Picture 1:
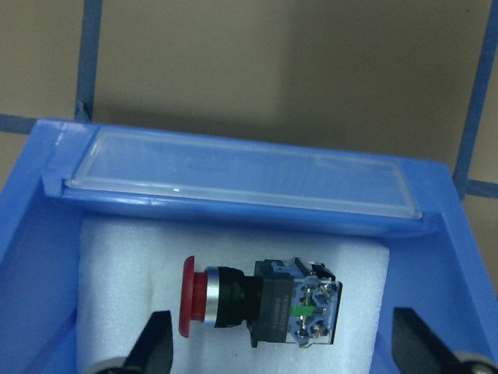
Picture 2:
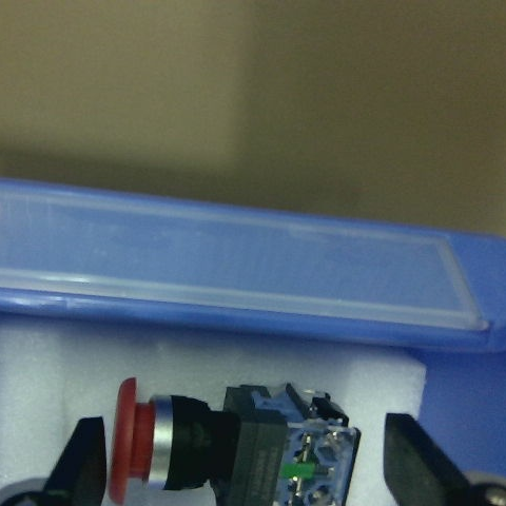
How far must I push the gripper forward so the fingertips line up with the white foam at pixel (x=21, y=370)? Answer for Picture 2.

1.6 centimetres

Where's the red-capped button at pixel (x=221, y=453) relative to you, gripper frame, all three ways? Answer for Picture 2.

0.7 centimetres to the left; 0.5 centimetres down; 0.7 centimetres back

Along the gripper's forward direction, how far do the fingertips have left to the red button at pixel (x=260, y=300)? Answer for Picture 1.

1.9 centimetres

